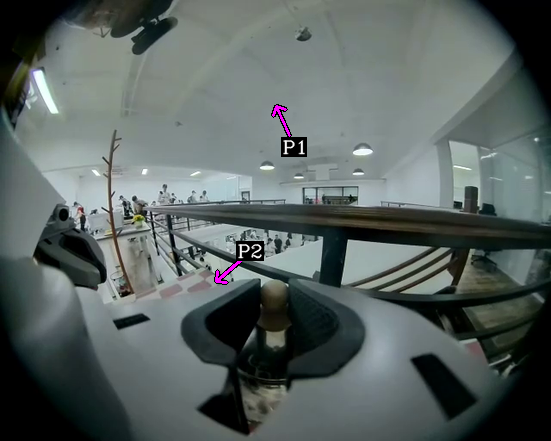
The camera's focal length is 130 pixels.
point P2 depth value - 0.45 m
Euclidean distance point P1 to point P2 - 3.92 m
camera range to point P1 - 2.77 m
